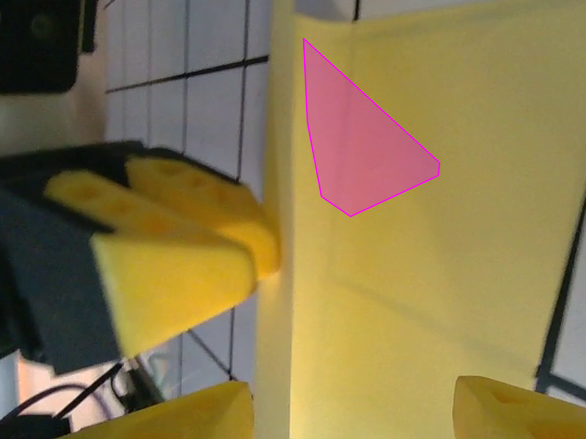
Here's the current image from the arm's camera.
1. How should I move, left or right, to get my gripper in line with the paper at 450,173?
Right for the paper at 450,173.
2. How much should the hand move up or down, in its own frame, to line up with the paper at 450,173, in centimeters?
Moving 3.0 cm up aligns it.
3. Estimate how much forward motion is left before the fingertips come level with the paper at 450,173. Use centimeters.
Around 6.9 cm forward.
